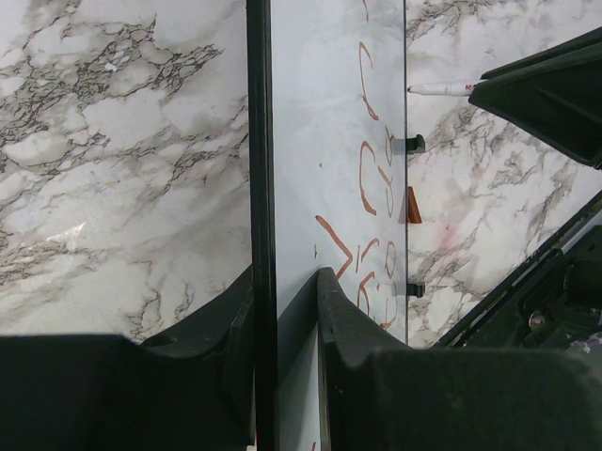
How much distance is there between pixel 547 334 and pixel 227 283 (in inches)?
17.38

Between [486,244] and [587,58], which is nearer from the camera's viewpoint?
[587,58]

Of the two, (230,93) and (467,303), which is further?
(467,303)

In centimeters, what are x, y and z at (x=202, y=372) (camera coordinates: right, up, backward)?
(-1.6, -2.3, -6.0)

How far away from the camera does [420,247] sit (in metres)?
0.412

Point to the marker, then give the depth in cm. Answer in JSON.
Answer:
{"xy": [442, 90], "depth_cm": 24.6}

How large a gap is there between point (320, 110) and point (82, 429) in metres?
0.135

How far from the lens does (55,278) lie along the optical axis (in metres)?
0.276

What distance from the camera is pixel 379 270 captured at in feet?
0.828

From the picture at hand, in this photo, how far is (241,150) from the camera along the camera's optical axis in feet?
1.060

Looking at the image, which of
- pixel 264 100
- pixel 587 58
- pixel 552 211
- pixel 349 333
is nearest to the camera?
pixel 349 333

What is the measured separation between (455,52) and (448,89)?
0.226 meters

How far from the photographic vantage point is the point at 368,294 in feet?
0.731

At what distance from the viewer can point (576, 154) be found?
0.209 metres

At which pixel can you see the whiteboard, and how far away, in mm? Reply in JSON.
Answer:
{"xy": [324, 113], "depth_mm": 153}

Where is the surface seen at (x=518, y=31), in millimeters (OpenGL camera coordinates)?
(272, 251, -460)

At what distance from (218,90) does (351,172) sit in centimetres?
18.3

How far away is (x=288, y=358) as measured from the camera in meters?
0.114

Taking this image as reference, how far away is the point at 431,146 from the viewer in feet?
1.354
